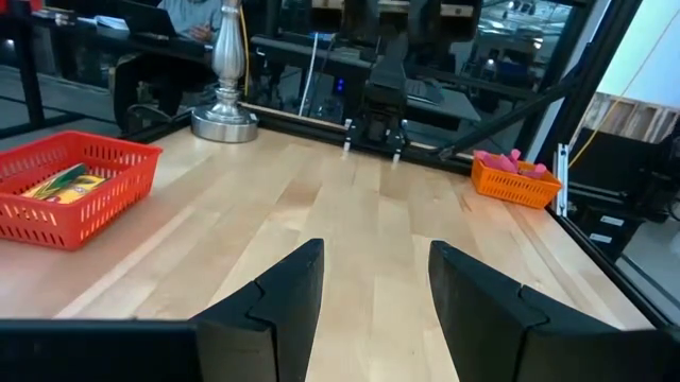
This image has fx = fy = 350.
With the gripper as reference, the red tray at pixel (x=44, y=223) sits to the left.
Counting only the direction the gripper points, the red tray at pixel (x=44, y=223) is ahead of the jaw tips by 6.6 inches.
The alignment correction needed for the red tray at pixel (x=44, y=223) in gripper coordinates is 10.5 inches left and 2.6 inches down.
